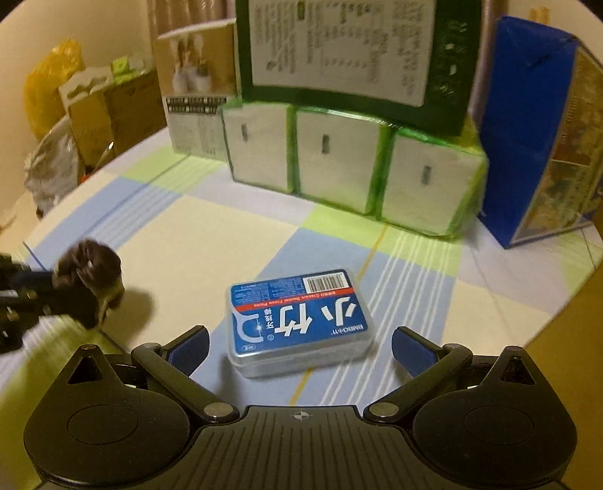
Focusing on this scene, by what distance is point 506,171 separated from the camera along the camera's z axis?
0.21 m

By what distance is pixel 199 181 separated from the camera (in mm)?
319

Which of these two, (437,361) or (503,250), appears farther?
(503,250)

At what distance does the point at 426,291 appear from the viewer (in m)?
0.21

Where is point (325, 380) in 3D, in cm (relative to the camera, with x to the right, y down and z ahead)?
(1.5, 7.4, 16.4)

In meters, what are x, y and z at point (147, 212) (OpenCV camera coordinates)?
(-0.172, -0.054, 0.281)

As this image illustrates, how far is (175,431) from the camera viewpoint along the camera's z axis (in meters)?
0.05

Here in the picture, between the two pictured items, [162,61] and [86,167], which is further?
[86,167]

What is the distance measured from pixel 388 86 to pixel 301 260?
0.522 ft

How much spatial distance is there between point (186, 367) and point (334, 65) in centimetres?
22.8

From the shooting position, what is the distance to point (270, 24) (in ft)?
0.58

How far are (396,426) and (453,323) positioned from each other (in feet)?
0.55

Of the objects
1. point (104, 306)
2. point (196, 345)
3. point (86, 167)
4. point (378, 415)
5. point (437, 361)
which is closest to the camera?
point (378, 415)

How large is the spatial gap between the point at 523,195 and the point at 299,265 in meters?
0.22

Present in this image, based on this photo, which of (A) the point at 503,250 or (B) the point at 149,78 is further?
(B) the point at 149,78

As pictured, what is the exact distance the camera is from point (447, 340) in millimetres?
178

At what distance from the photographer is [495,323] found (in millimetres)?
184

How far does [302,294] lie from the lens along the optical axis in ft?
0.56

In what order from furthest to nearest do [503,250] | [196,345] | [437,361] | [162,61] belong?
[162,61] > [503,250] > [196,345] > [437,361]

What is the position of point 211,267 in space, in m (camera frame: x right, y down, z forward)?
(-0.074, 0.005, 0.228)

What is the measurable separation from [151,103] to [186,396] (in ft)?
4.13

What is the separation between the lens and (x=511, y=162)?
0.20 meters

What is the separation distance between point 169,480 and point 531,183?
30.0 cm
